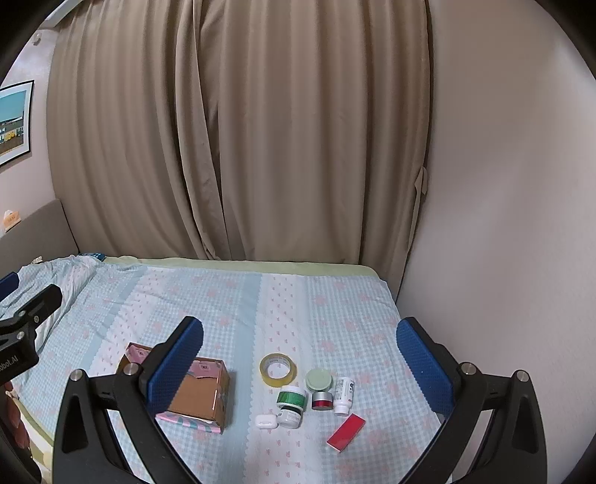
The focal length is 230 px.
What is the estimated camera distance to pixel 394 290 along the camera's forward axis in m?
1.010

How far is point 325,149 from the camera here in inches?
29.54

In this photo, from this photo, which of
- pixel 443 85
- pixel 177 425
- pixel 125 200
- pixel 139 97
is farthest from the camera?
pixel 125 200

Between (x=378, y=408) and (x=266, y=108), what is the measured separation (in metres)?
0.981

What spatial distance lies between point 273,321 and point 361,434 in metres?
0.446

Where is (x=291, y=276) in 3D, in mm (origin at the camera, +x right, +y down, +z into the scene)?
(-27, 105, 899)

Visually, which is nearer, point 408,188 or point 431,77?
point 431,77

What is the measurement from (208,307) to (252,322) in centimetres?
17.2

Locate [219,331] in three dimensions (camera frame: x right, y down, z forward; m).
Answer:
(-0.251, 0.255, 0.656)

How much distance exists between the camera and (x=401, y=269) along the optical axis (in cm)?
95.4

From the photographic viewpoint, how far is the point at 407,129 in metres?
0.661

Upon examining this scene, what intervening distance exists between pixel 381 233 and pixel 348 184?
28.1cm

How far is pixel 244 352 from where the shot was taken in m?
0.600

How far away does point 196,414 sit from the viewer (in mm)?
407

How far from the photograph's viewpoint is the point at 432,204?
2.355 feet

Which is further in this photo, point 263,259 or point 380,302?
point 263,259

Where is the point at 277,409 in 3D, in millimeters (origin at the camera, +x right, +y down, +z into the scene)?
(-52, 393, 461)

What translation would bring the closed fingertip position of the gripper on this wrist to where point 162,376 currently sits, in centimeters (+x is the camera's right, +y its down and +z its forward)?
(-5.2, 1.1, -6.5)

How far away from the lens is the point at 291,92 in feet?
2.121

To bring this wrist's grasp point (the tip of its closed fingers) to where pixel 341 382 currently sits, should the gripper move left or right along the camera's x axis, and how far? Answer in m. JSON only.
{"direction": "right", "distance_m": 0.110}

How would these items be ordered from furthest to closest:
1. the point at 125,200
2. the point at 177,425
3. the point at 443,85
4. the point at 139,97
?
the point at 125,200, the point at 139,97, the point at 443,85, the point at 177,425

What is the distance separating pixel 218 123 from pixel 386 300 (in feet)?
3.102

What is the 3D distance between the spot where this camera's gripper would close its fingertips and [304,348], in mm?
558

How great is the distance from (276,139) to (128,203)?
29.59 inches

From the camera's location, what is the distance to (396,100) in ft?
1.961

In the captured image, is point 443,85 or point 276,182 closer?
point 443,85

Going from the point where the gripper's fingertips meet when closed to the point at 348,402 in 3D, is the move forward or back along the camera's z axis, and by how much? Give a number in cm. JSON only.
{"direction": "forward", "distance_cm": 33.4}
